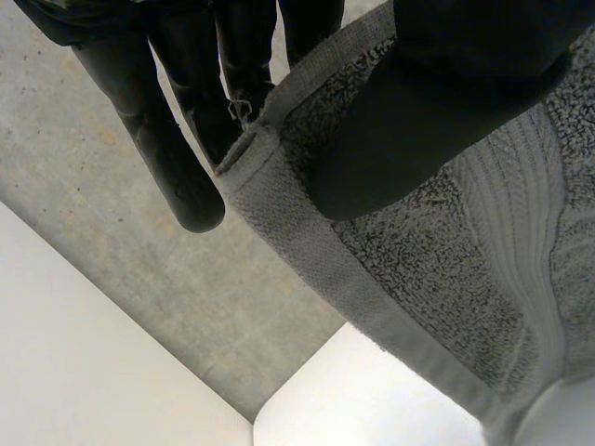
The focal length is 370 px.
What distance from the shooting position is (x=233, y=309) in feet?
2.44

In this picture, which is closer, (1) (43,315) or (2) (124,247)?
(1) (43,315)

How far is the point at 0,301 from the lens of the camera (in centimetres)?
50.4

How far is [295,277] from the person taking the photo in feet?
2.48

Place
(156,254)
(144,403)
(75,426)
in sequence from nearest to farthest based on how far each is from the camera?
1. (75,426)
2. (144,403)
3. (156,254)

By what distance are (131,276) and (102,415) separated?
27.8 cm

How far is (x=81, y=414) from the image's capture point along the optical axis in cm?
46.2

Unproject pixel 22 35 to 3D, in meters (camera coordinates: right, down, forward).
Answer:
(-0.487, -0.337, 0.641)

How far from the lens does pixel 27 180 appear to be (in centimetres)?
66.4

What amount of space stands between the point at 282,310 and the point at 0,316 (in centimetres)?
45.9

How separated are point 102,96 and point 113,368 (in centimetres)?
47.9

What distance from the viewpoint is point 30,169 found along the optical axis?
0.66 metres

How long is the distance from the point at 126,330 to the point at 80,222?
0.726 ft

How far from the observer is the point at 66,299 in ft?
2.00

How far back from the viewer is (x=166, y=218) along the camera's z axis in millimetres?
707

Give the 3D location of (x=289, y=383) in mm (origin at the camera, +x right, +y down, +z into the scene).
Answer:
(-18, 327, 755)
